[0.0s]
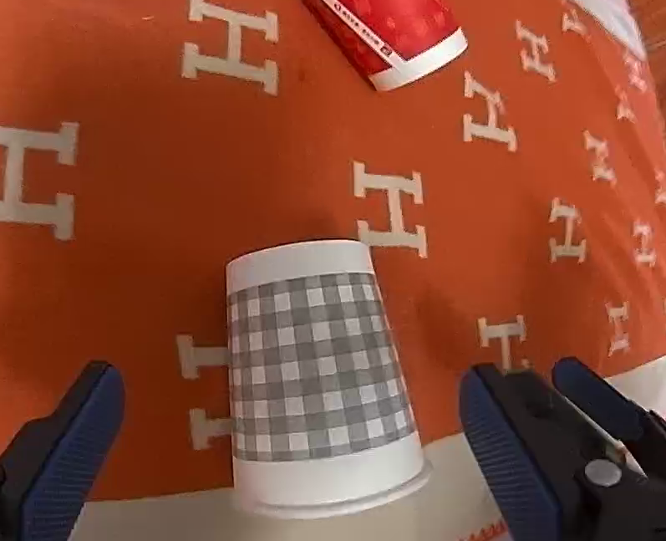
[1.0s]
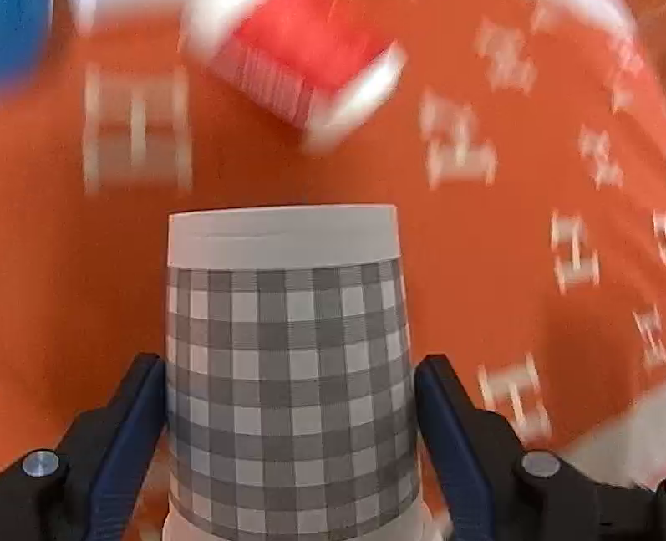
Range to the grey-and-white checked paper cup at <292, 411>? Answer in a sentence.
From where the picture was taken, the grey-and-white checked paper cup at <292, 411> is about 3.7 in away.
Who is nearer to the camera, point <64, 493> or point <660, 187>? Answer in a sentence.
The nearer to the camera, of point <64, 493> and point <660, 187>, is point <64, 493>.
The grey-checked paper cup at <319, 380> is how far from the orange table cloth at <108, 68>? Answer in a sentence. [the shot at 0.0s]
In the real scene, the orange table cloth at <108, 68> and the grey-checked paper cup at <319, 380> are separated by 5.7 in, point to point.
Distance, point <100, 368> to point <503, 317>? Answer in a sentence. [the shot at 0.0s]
A string stretched from point <100, 368> to point <503, 317> would measure 10.0 in.
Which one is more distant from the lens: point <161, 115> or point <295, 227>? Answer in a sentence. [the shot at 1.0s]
For point <161, 115> versus point <295, 227>, the deeper object is point <161, 115>.
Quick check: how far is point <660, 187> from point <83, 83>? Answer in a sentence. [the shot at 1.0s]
From point <660, 187> to point <83, 83> it is 19.2 in.
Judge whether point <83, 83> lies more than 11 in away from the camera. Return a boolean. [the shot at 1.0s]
false
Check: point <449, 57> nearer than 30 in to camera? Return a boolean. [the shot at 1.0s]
true
